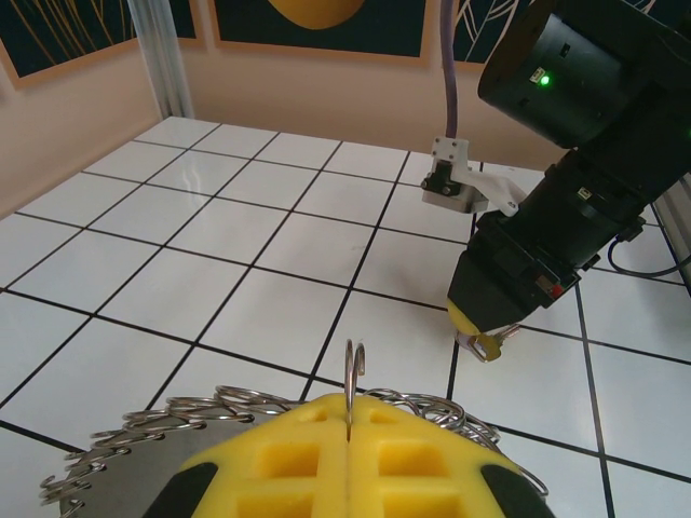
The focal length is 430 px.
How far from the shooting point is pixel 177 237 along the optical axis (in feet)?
1.46

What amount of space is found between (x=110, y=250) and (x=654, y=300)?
521mm

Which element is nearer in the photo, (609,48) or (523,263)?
(609,48)

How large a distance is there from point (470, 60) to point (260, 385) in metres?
0.49

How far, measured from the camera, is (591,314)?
0.37 metres

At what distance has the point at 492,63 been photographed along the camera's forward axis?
240 mm

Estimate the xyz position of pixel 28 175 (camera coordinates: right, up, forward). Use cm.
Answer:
(-39.0, 10.7, 52.4)

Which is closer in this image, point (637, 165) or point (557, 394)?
point (637, 165)

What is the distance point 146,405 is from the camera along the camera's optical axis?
0.30 m

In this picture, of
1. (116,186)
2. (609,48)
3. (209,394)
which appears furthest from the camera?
(116,186)

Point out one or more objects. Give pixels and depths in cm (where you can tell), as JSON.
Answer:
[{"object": "counter", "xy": [270, 259], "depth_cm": 42.1}, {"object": "keyring", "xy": [352, 372]}]

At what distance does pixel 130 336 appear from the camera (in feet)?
1.14

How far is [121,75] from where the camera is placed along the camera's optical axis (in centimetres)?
63.4

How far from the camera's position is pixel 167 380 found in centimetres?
31.5

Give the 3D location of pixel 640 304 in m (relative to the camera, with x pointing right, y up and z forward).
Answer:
(0.265, -0.039, 0.376)

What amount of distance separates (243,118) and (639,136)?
0.63 metres

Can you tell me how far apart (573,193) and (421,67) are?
1.394 feet

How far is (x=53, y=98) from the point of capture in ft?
1.76
